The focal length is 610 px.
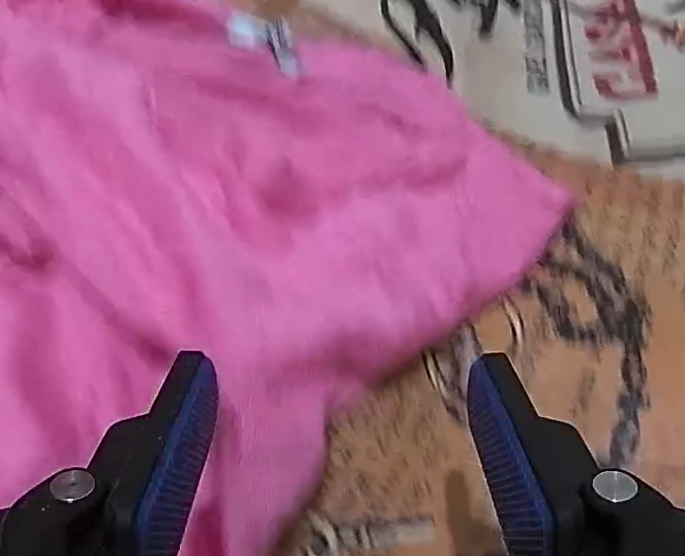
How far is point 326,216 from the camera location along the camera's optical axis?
0.739 feet

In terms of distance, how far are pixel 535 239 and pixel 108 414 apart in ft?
0.579

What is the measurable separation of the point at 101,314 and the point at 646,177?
0.812 feet

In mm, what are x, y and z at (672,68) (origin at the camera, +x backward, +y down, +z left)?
(-302, -117, -193)

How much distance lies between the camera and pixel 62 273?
180 mm

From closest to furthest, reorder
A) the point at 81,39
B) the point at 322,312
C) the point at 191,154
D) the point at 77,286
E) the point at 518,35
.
the point at 77,286 → the point at 322,312 → the point at 191,154 → the point at 81,39 → the point at 518,35

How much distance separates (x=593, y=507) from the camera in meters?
0.075

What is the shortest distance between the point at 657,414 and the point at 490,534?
6.9cm

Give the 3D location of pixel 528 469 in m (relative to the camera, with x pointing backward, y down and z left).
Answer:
(-0.087, 0.030, -0.028)

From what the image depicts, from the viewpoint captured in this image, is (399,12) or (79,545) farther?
(399,12)

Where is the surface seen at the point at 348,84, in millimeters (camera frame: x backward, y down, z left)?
(-268, -88, -3)

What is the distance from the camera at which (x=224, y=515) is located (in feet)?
0.471

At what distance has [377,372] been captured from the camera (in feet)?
0.638

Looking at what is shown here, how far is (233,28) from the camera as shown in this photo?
0.881 ft

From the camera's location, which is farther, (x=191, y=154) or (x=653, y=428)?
(x=191, y=154)

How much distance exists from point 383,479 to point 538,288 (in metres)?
0.102

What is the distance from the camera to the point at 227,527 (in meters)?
0.141

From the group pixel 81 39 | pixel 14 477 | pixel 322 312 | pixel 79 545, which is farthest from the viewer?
pixel 81 39

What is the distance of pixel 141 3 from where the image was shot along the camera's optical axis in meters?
0.266

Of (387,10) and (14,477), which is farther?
(387,10)

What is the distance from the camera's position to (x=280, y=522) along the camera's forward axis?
0.504 ft

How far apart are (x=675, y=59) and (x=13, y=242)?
13.79 inches

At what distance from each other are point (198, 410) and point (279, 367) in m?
0.072
